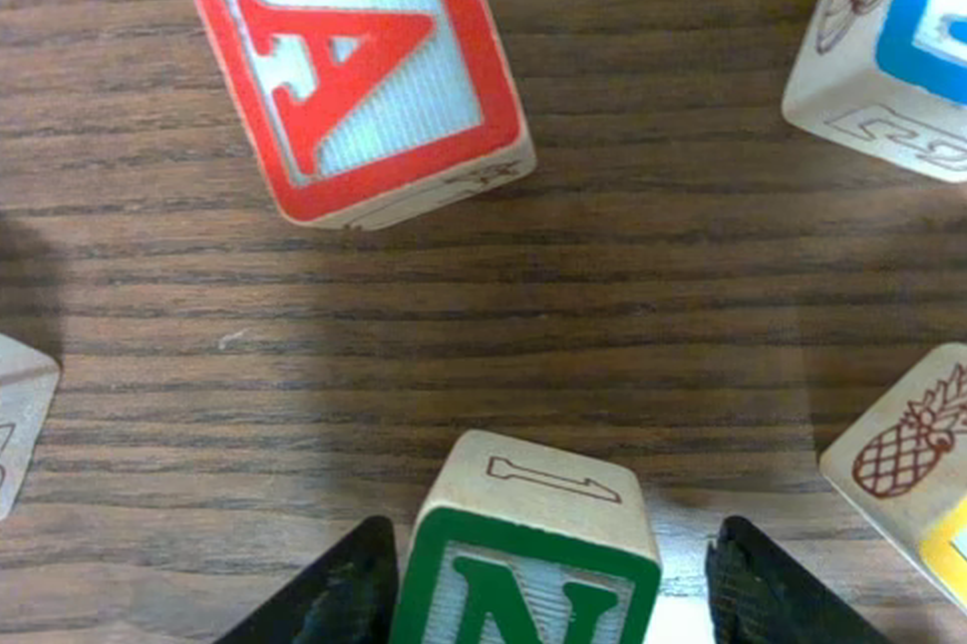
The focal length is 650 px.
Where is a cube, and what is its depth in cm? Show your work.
Position in the image: (359, 54)
Edge pixels: (242, 115), (496, 30)
Apparent size = √((496 − 242)² + (115 − 30)²) = 268 px
Real size ≈ 2.9 cm
Distance from the camera = focal length × real size ÷ apparent size = 650 × 2.9 ÷ 268 = 7.0 cm
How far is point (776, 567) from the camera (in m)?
0.076
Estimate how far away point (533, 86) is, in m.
0.098
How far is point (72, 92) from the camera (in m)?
0.099
